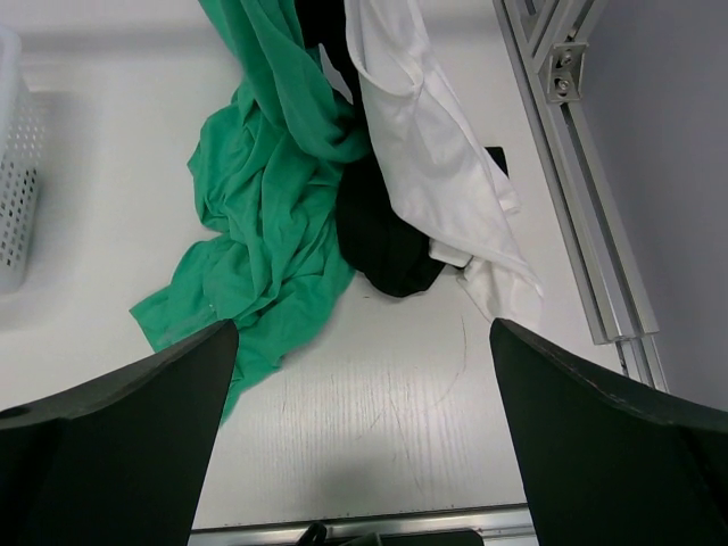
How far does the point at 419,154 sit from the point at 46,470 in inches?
11.86

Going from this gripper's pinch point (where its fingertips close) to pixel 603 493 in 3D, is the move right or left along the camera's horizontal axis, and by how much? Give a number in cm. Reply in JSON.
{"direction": "right", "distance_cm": 4.5}

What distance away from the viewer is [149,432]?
9.2 cm

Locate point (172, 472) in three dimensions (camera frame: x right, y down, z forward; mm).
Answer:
(-45, 45, 103)

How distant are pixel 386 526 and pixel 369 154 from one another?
12.03 inches

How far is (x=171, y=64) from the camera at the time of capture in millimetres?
514

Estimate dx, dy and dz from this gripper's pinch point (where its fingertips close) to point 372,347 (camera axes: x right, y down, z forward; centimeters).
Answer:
(0.8, 4.4, 24.9)

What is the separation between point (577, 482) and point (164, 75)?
57.2 cm

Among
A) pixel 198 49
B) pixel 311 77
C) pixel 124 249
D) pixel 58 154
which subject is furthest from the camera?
pixel 198 49

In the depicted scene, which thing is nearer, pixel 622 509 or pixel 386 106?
pixel 622 509

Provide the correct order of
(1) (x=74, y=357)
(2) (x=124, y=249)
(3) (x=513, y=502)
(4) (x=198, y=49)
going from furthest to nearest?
(4) (x=198, y=49)
(2) (x=124, y=249)
(1) (x=74, y=357)
(3) (x=513, y=502)

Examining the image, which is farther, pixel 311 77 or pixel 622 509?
pixel 311 77

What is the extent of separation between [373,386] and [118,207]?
0.313 meters

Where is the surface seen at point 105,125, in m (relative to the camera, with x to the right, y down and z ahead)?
(-0.286, -0.169, 0.484)

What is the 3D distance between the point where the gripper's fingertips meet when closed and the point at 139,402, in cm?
7.6

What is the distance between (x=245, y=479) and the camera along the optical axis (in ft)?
1.184

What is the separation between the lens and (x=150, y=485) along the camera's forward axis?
0.093 m

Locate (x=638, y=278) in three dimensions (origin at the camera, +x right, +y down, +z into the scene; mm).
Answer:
(236, -1, 380)

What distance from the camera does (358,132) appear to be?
362 millimetres

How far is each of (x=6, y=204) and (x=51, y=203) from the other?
0.066 metres

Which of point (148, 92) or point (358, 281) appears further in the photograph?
point (148, 92)

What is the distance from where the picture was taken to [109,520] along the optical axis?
0.079 metres

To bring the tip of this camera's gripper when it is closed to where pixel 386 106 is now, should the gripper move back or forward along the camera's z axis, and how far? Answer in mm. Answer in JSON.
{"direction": "forward", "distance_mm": 99}

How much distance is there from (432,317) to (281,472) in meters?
0.185

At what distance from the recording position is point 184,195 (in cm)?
45.3

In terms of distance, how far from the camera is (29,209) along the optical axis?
42.7cm

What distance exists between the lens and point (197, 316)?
385 mm
